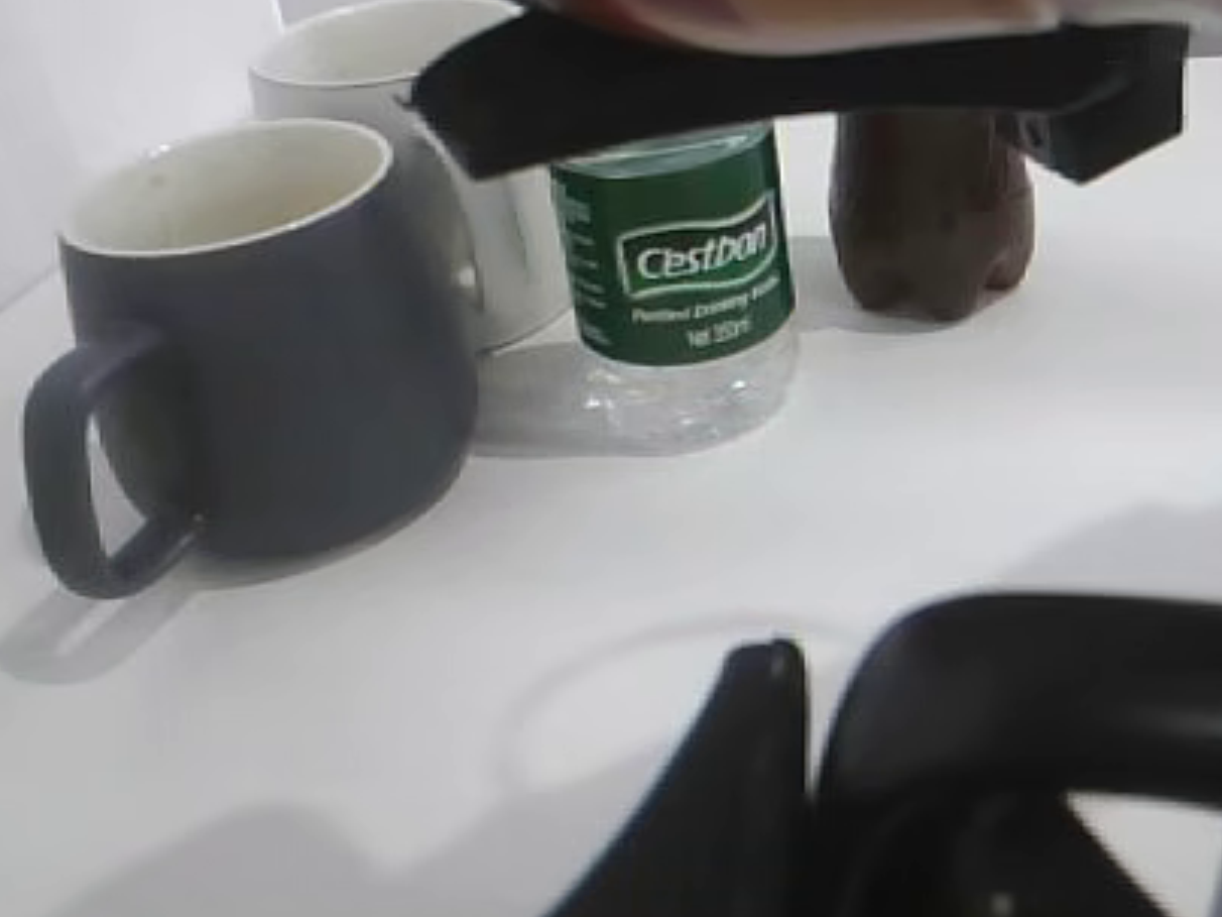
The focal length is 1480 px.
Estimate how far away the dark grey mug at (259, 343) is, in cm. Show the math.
Real size ≈ 10.0 cm
Edges: (31, 396), (459, 298)
Size in pixels = sqrt((459 - 31)^2 + (396 - 298)^2) = 439 px
Distance from the camera = focal length * real size / size in pixels = 1480 * 10.0 / 439 = 33.7 cm
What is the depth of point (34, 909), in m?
0.28
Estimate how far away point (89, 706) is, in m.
0.32
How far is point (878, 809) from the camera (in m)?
0.09
